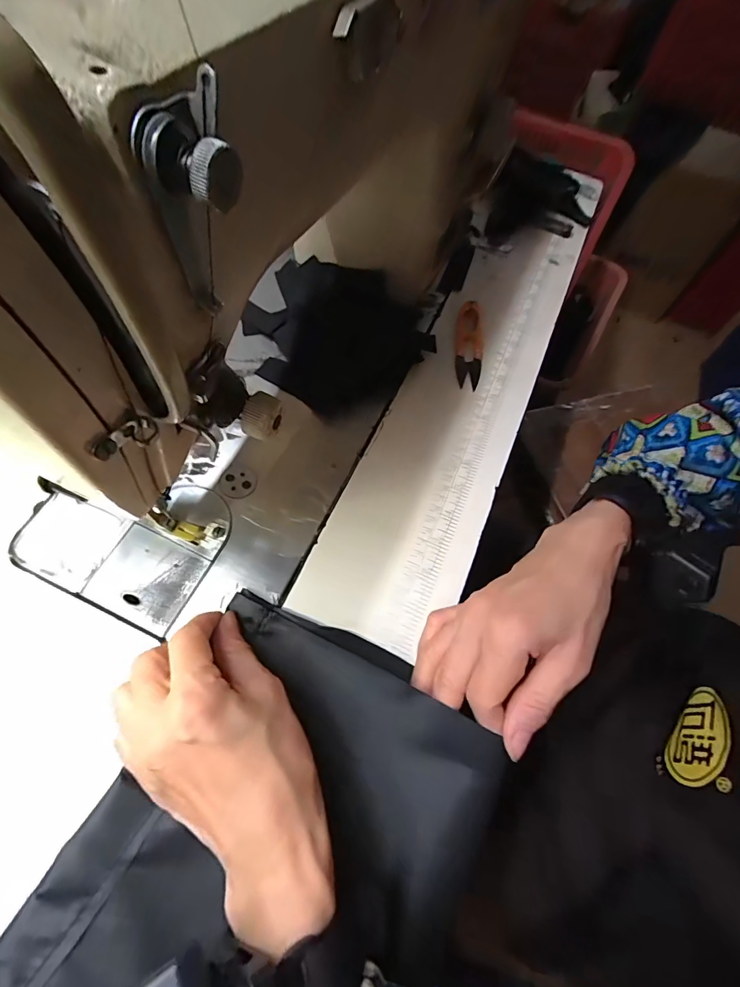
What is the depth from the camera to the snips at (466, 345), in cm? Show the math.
Edge pixels: (472, 301), (472, 390)
Real span across the line of sight: about 8.5 cm
Span in the image = 390 - 301 = 89 px
Focal length: about 420 px
Depth = focal length * real span / span in the image = 420 * 8.5 / 89 = 40.1 cm
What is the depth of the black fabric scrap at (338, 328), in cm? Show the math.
Edge pixels: (275, 271), (393, 390)
Real span across the line of sight: about 15.1 cm
Span in the image = sqrt((393 - 275)^2 + (390 - 271)^2) = 168 px
Depth = focal length * real span / span in the image = 420 * 15.1 / 168 = 37.8 cm
